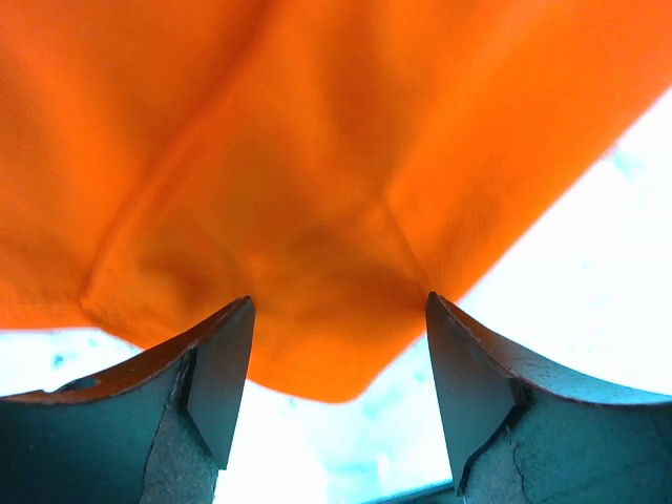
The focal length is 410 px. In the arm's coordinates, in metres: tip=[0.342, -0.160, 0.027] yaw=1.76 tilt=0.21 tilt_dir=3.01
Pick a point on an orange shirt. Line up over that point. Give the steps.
Orange shirt: pixel (330, 160)
Going straight down, the gripper lands at: (336, 291)
Gap right in the image ≈ -0.001 m
Gap up in the image ≈ 0.053 m
Image right, in the arm's axes = (cos(yaw), sin(yaw)) = (cos(1.76), sin(1.76)) = (-0.188, 0.982)
Image up, in the arm's axes = (-sin(yaw), cos(yaw)) = (-0.982, -0.188)
Move = gap right · image right + gap up · image up = -0.001 · (-0.188, 0.982) + 0.053 · (-0.982, -0.188) = (-0.052, -0.011) m
Goal = tip + move = (0.342, -0.160) + (-0.052, -0.011) = (0.290, -0.171) m
Length of the move = √((-0.052)² + (-0.011)²) = 0.053 m
Lined up before the move (within 0.02 m)? 0.053 ≥ 0.02, so no
